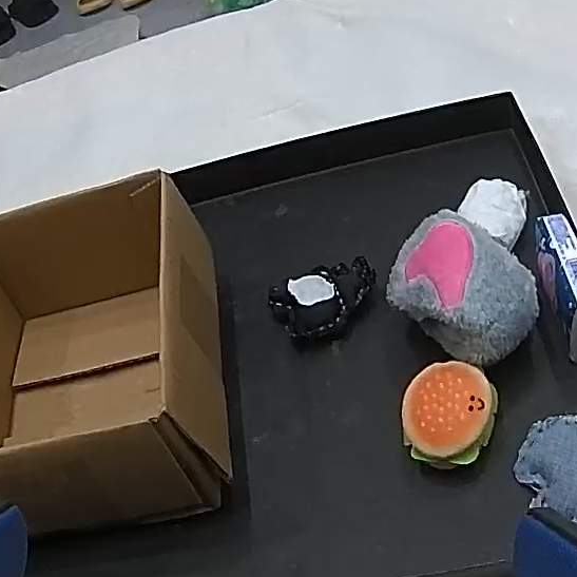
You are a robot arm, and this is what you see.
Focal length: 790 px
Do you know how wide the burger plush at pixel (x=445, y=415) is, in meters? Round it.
The burger plush at pixel (x=445, y=415): about 0.05m.
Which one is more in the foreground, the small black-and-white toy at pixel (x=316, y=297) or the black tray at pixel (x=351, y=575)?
The black tray is nearer the lens.
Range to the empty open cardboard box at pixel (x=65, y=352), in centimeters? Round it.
About 53cm from the camera.
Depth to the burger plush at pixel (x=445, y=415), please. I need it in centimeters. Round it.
The depth is 40cm.
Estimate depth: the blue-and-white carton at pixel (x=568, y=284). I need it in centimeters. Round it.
40cm, roughly.
